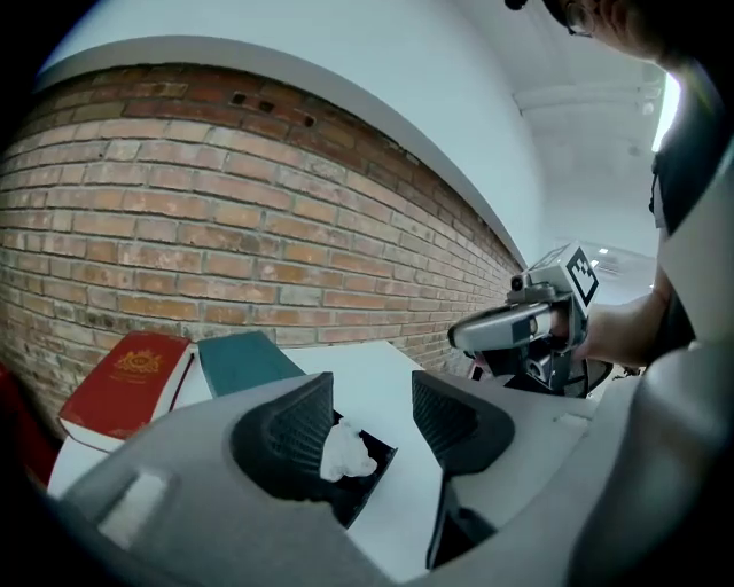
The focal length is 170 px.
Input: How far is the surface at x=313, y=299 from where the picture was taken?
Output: 47.3cm or so.
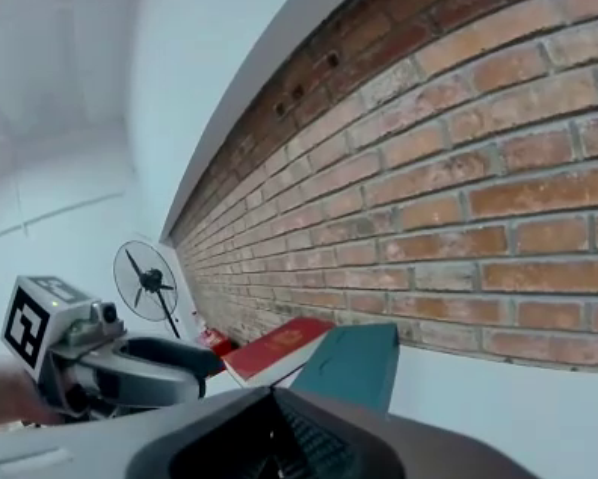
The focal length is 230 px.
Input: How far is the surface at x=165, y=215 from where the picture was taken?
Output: 150.8cm or so.
